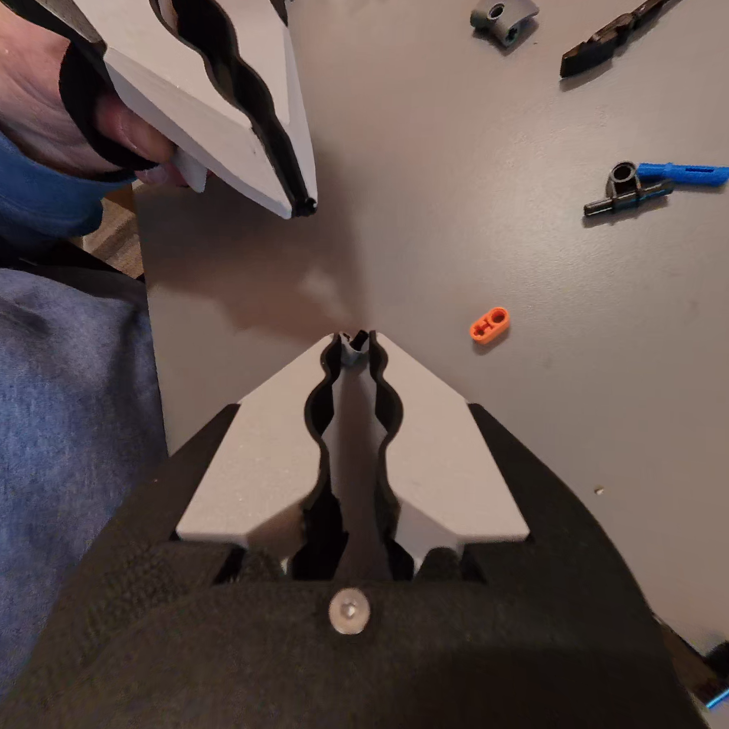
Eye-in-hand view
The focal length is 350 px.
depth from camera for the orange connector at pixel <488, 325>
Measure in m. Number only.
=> 0.136
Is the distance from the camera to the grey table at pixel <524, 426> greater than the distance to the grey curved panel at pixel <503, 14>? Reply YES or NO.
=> NO
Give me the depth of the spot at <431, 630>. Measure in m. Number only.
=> 0.047
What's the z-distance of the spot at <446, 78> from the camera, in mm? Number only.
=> 167
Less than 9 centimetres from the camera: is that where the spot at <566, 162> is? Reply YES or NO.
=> NO
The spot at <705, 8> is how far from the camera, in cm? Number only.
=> 12.5
